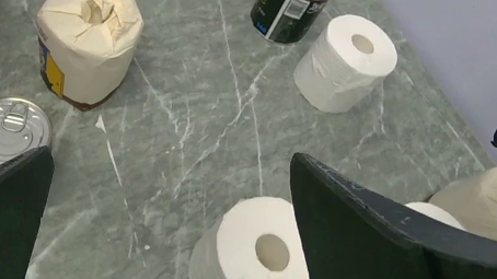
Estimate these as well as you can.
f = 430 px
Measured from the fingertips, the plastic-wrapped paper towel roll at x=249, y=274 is 274 millimetres away.
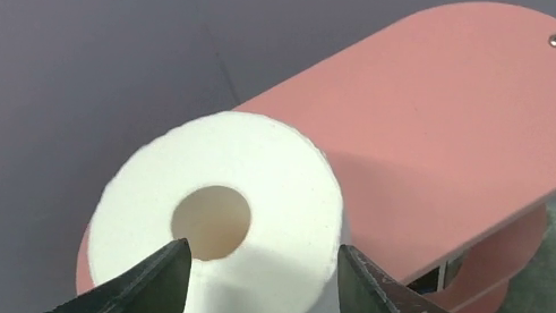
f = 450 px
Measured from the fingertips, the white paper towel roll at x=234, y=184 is 47 millimetres away.
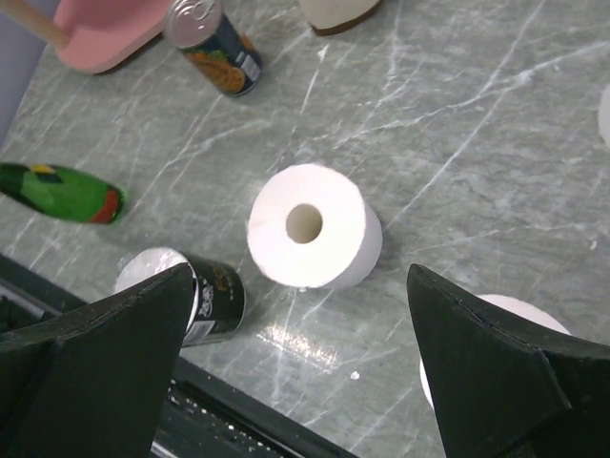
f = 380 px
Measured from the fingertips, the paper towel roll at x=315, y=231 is 189 millimetres away.
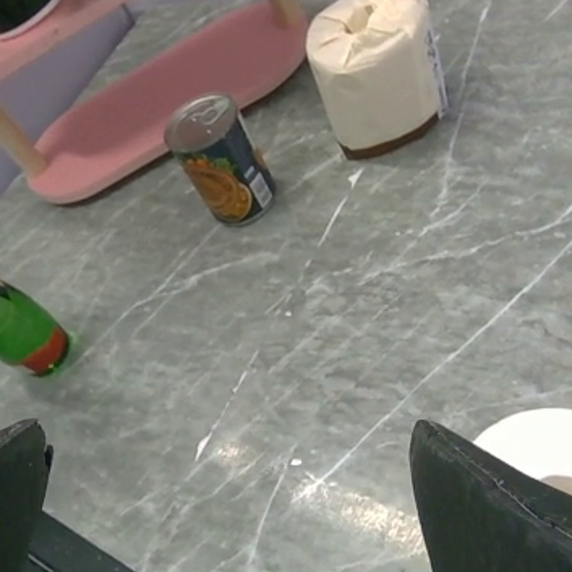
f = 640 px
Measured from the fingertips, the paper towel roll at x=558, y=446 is 248 millimetres away.
